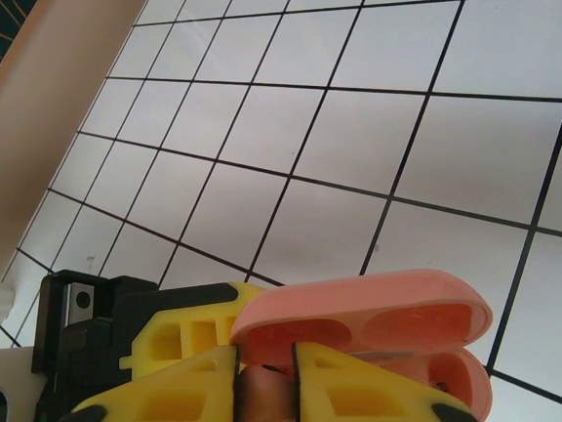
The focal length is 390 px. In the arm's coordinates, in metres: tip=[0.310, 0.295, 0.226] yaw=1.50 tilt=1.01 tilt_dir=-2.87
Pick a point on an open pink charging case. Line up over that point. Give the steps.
Open pink charging case: at (366, 321)
Going straight down, the gripper lands at: (266, 365)
Offset right in the image ~ 0.025 m
Offset up in the image ~ 0.008 m
Image right, in the arm's axes = (cos(yaw), sin(yaw)) = (cos(1.50), sin(1.50)) = (0.071, 0.997)
Image up, in the arm's axes = (-sin(yaw), cos(yaw)) = (-0.997, 0.071)
Move = offset right * image right + offset up * image up = 0.025 * (0.071, 0.997) + 0.008 * (-0.997, 0.071) = (-0.006, 0.025) m
New position = tip + move = (0.310, 0.295) + (-0.006, 0.025) = (0.304, 0.320) m
Length of the move = sqrt((-0.006)**2 + 0.025**2) = 0.026 m
Already lined up (within 0.02 m)? 0.026 >= 0.02, so no
